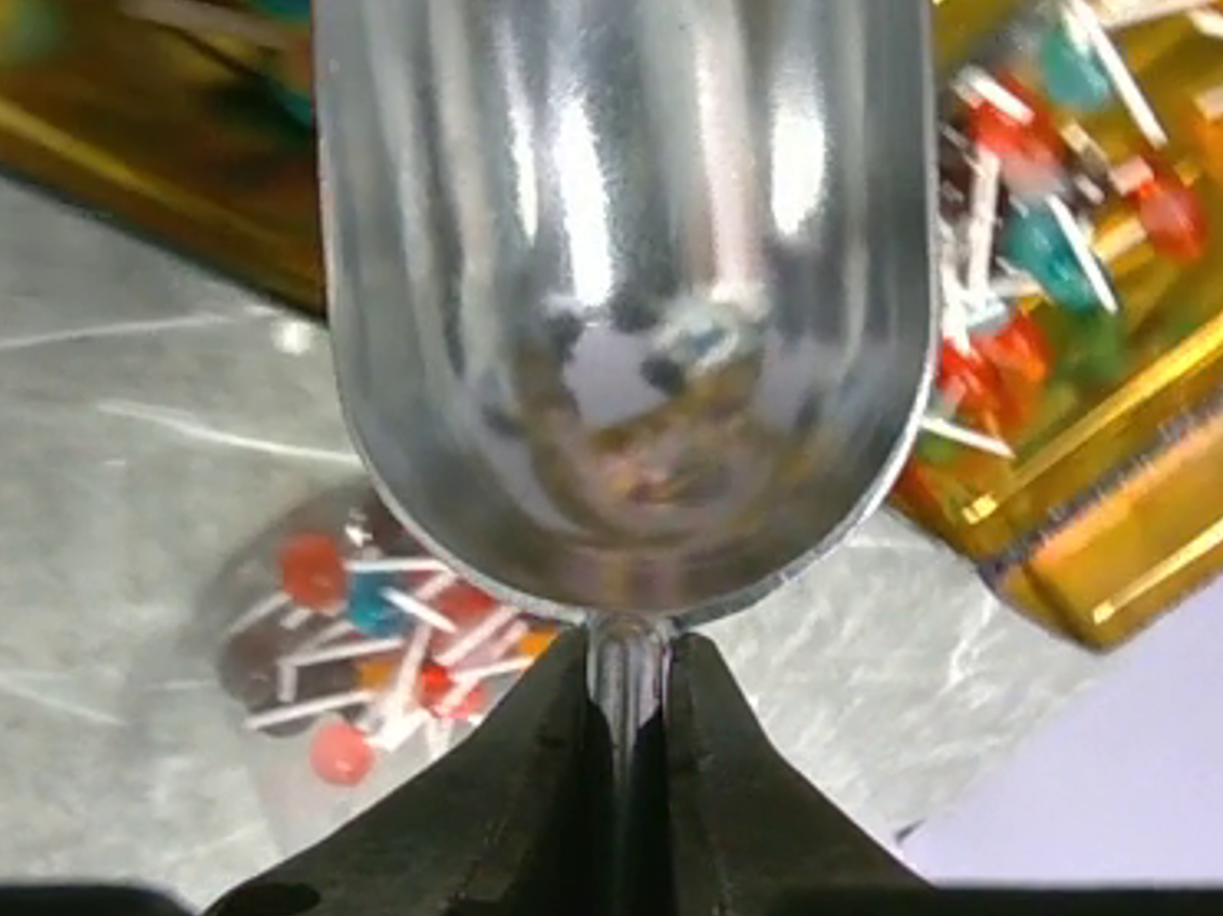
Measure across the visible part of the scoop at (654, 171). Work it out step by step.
Actual size ~ 6.0 cm
Edges: (321, 171), (934, 171)
Apparent size = 934 - 321 = 613 px
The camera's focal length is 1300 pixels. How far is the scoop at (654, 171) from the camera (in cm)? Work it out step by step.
Distance = focal length * actual size / apparent size = 1300 * 6.0 / 613 = 12.7 cm
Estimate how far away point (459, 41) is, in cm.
11.9
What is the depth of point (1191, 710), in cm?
74.2
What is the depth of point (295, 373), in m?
0.226
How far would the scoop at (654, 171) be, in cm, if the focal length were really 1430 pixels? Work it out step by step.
Distance = focal length * actual size / apparent size = 1430 * 6.0 / 613 = 14.0 cm
